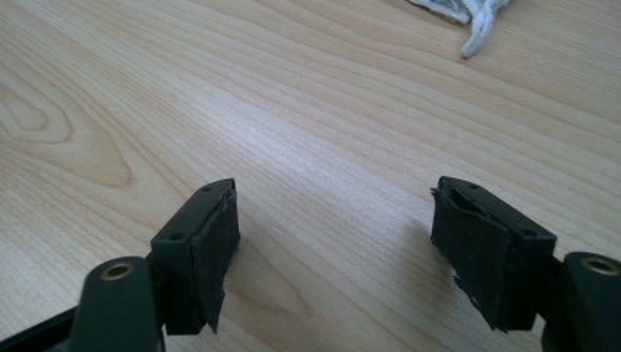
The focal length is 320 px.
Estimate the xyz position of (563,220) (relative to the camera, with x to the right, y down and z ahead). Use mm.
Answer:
(89, 16, 111)

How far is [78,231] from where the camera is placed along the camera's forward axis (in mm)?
108

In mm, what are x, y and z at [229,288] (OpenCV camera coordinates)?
(-26, 36, 101)

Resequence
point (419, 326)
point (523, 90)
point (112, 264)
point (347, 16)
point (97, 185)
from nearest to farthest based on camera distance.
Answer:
point (112, 264) → point (419, 326) → point (97, 185) → point (523, 90) → point (347, 16)

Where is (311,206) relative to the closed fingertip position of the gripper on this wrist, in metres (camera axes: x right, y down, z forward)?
(-0.008, 0.004, 0.002)

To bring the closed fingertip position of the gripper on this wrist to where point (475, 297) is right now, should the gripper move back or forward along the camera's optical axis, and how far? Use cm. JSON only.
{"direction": "back", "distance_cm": 3.9}

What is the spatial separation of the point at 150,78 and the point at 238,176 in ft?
0.226

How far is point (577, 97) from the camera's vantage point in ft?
0.460

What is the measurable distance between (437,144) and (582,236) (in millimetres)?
57

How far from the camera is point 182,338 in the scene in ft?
0.302

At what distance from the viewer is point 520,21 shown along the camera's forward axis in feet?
0.550

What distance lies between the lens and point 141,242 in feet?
0.347

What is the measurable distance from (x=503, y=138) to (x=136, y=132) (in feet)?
0.490

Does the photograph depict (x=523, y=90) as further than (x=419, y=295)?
Yes

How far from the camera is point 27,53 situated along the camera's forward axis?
15.4 cm

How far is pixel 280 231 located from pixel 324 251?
0.017 metres

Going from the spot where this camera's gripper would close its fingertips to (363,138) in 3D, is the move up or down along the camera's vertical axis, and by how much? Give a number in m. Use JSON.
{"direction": "up", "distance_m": 0.022}

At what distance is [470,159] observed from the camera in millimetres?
124

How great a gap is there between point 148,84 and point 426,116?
0.124 metres

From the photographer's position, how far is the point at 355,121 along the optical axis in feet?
0.440

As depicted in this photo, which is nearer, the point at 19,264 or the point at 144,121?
the point at 19,264

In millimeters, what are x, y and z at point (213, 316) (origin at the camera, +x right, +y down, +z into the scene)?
(-21, 31, 70)

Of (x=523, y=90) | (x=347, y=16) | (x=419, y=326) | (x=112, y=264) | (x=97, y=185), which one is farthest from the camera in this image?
(x=347, y=16)

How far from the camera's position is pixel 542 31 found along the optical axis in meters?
0.164

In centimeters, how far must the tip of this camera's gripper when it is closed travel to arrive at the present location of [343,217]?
0.9

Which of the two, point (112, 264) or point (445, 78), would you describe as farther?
point (445, 78)

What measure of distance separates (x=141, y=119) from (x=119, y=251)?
0.187 feet
